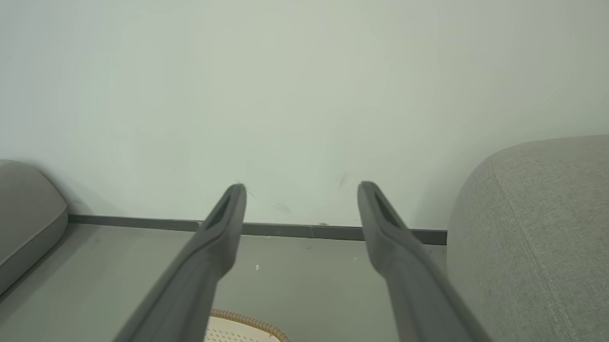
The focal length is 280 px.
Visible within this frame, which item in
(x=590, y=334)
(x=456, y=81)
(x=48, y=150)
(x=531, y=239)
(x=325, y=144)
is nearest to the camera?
(x=590, y=334)

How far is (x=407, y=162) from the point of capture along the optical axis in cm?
56.0

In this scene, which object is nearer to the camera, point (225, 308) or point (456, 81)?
point (456, 81)

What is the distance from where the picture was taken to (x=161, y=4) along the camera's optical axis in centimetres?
48.9

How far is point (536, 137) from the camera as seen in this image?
0.474m

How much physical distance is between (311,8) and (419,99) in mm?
227

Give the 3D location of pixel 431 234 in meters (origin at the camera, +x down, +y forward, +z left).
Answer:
(0.145, 0.653, -0.289)

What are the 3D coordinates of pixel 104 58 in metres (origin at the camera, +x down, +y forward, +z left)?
(-0.241, 0.580, 0.427)

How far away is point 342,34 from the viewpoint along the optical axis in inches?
17.90

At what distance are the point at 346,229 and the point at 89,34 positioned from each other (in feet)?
2.344

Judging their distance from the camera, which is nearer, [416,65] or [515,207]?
[515,207]

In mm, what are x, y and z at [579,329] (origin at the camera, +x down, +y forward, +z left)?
(110, 194, -192)

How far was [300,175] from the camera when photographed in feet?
2.109

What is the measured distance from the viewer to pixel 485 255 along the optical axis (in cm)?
31.5

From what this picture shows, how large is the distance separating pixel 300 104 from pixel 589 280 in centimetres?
44.7

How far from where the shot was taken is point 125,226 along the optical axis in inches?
37.35

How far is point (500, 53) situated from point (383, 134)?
0.204 meters

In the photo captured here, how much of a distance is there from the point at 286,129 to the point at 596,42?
476 mm

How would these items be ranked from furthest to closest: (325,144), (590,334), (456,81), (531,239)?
(325,144) → (456,81) → (531,239) → (590,334)

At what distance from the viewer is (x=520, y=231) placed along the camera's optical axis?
28.0cm

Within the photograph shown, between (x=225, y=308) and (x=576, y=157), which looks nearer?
(x=576, y=157)

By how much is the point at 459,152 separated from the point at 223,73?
459 mm

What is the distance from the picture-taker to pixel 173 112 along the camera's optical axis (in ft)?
2.037
